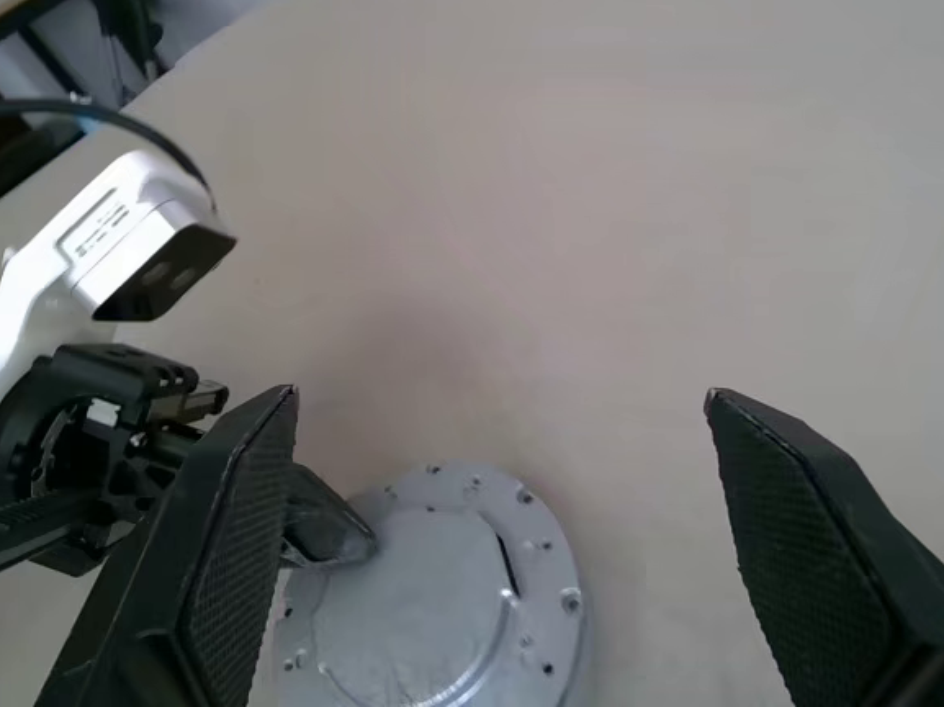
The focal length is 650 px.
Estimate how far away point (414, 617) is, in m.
0.171
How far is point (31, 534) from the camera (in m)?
0.160
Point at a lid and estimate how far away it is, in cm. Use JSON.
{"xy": [437, 593], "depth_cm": 17.4}
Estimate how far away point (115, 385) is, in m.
0.178
